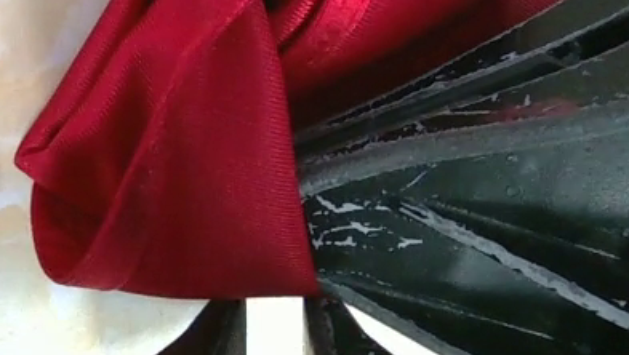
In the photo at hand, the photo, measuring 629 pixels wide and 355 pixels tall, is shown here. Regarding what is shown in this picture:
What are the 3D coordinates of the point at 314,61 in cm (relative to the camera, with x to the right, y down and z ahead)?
(0.0, -1.8, 11.0)

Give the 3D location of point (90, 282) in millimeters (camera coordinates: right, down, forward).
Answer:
(-39, 18, 117)

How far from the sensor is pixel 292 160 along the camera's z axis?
0.11 m

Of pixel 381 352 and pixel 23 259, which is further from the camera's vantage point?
pixel 23 259

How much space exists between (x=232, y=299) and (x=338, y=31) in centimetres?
5.1

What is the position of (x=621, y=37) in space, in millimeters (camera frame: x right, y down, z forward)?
(45, -20, 104)

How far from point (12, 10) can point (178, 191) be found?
3.8 centimetres

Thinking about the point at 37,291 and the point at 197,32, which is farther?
the point at 37,291

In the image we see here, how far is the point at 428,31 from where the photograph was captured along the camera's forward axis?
0.398ft

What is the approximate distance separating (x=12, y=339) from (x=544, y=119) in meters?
0.10

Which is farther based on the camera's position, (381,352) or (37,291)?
(37,291)

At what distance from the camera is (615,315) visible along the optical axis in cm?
11.1

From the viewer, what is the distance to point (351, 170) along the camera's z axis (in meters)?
0.11

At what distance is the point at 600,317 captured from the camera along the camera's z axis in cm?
12.1

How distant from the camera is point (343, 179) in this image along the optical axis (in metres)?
0.11

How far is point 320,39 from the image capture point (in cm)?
10.7

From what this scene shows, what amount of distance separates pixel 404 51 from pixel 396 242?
0.107 feet

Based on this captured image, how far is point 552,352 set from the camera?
12.7 cm

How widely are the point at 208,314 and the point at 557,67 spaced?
69 millimetres

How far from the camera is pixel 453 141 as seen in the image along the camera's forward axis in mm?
101

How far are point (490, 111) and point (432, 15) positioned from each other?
25 millimetres
